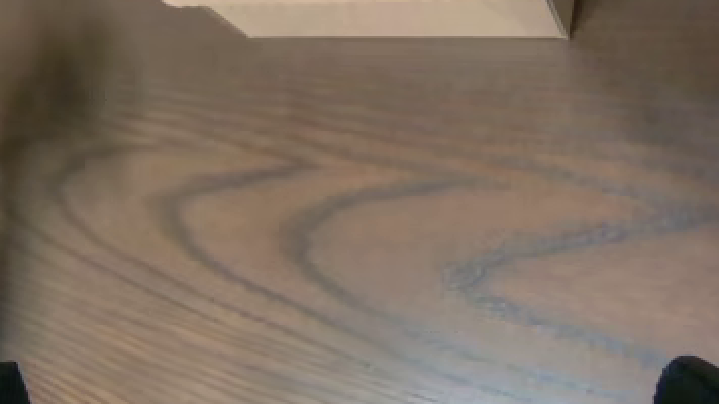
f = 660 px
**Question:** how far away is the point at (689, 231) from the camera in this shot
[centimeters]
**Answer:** Approximately 27.2 cm.

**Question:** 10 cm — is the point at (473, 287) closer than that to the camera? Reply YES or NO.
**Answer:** NO

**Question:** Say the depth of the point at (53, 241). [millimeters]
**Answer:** Somewhere near 443 mm.

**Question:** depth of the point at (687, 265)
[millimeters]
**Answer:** It's roughly 270 mm from the lens.

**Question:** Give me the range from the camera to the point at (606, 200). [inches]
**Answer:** Estimated at 11.4 in.

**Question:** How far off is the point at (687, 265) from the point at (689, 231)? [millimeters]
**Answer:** 14 mm

